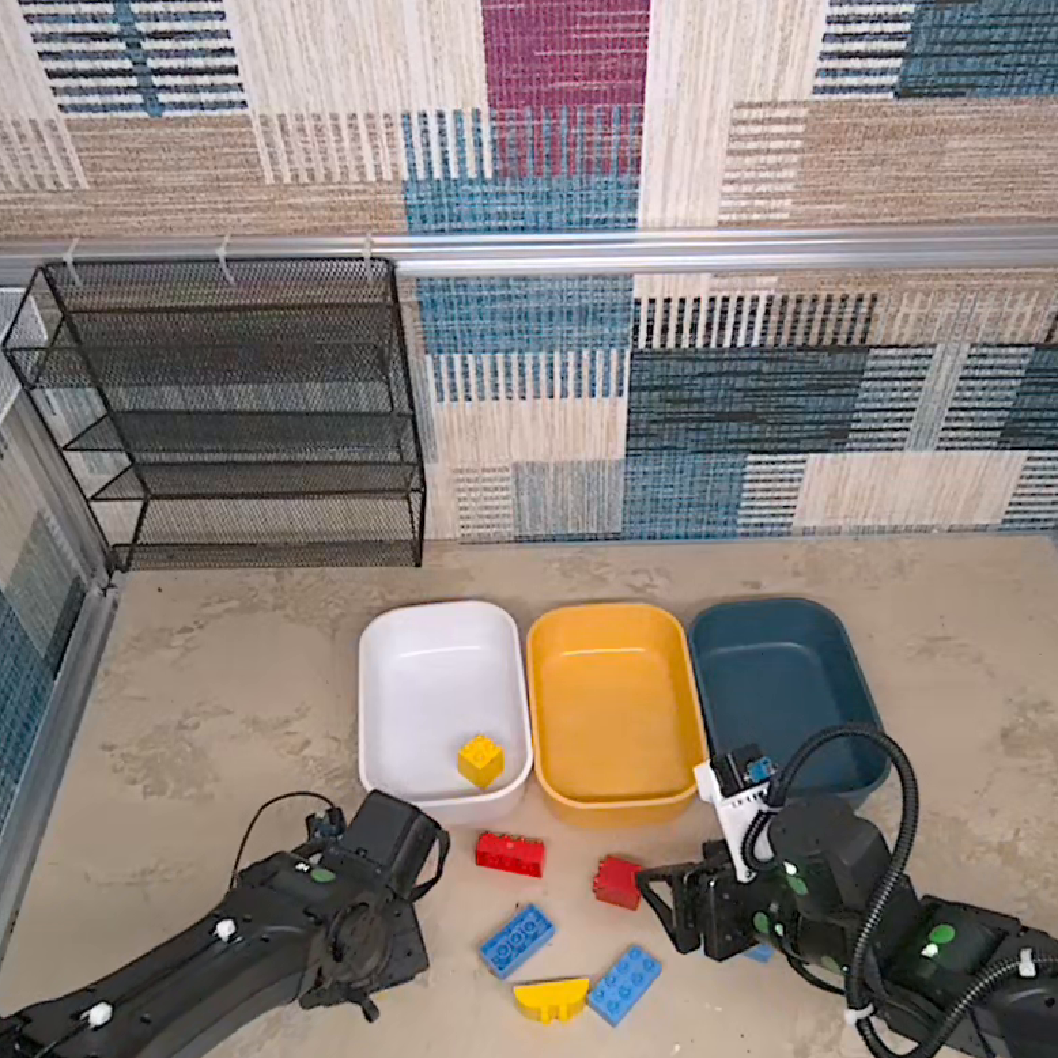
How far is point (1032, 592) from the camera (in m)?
1.19
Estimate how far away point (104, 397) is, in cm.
106.0
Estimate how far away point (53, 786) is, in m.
1.05
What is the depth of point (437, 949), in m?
0.92
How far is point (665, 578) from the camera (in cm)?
120.3
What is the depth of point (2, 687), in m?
1.06
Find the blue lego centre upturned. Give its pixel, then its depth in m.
(521, 937), 0.908 m
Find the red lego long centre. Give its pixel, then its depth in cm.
(492, 850), 96.2 cm
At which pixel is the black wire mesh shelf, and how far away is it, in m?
(210, 412), 1.122 m
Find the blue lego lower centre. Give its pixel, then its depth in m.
(631, 977), 0.887 m
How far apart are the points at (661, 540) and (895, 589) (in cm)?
28.1
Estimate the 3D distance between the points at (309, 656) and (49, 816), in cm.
30.4
